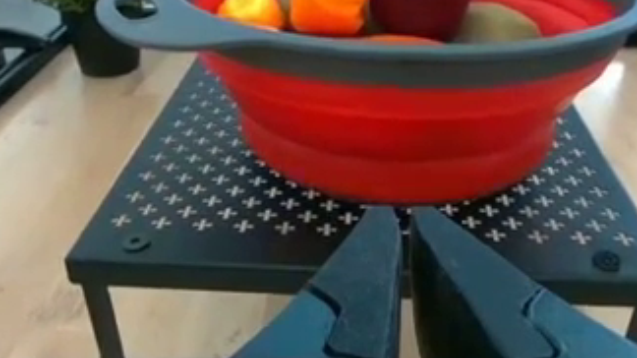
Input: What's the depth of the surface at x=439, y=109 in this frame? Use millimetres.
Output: around 203 millimetres
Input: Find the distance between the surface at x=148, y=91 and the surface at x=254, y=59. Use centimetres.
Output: around 48.8 centimetres
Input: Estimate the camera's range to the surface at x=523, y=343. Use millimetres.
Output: around 63 millimetres
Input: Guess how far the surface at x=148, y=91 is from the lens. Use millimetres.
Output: around 664 millimetres
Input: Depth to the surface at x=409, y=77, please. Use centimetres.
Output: around 19.4 centimetres
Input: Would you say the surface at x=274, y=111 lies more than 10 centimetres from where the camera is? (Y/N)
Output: Y
